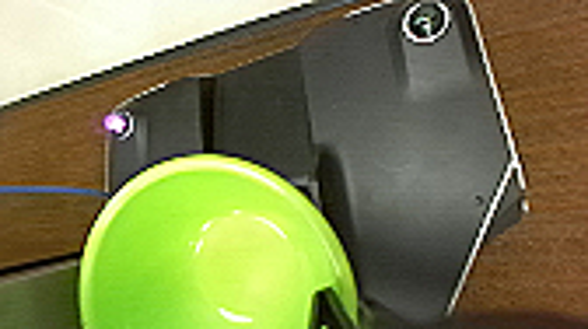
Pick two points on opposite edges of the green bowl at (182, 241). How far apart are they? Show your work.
Physical size ≈ 12.2 cm
Edges: (89, 241), (337, 241)
Apparent size = 337 − 89 = 248 px
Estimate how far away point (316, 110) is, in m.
0.444
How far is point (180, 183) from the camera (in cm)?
15.8
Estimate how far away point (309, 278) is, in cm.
15.9
